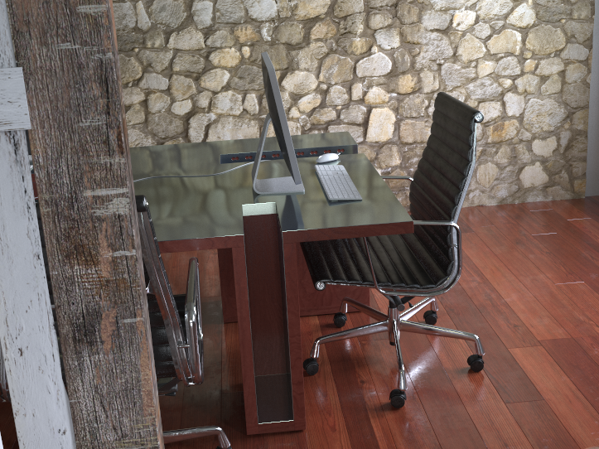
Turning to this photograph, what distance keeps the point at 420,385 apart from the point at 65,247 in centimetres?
172

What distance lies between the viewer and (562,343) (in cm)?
305

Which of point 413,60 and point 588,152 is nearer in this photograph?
point 413,60

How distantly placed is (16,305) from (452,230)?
1.56 metres

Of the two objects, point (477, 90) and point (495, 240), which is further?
point (477, 90)

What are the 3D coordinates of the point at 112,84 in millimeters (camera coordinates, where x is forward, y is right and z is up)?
(1363, -355, 264)

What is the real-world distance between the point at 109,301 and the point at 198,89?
288 centimetres

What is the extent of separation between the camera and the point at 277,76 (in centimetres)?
424

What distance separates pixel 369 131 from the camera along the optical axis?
4.41 meters

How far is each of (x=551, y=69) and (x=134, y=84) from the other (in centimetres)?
248

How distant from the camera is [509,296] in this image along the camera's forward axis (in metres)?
3.47

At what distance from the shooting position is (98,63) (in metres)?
1.35

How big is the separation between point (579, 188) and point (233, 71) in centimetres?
229

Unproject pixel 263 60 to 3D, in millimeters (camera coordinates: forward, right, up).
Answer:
(2676, -135, 609)

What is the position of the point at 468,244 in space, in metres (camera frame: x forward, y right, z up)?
(4.07, 0.92, -0.11)

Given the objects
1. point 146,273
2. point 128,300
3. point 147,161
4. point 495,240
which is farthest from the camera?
point 495,240

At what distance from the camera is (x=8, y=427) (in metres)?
2.68

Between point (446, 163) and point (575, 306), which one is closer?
point (446, 163)

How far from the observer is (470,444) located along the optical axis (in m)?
2.49

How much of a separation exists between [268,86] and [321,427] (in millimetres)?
1186

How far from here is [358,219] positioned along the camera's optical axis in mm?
2390

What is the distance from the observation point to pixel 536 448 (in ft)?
8.04

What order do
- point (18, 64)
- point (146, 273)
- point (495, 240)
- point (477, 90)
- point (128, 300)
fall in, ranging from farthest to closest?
point (477, 90) > point (495, 240) > point (146, 273) > point (128, 300) > point (18, 64)
